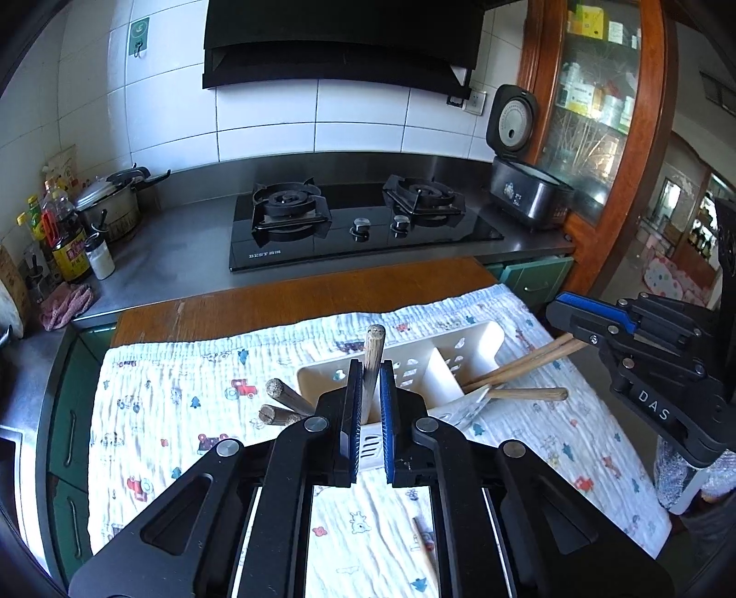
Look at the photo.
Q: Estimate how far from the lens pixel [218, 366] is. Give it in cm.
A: 35.3 cm or so.
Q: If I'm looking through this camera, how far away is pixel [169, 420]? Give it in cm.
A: Approximately 27.6 cm.
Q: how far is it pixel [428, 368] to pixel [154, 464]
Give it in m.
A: My estimate is 0.354 m.
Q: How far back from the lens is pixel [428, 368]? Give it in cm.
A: The camera is 27.4 cm from pixel [428, 368].
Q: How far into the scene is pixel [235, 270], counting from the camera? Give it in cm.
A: I'd say 53.8 cm.
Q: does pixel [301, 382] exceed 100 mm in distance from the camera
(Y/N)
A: Y
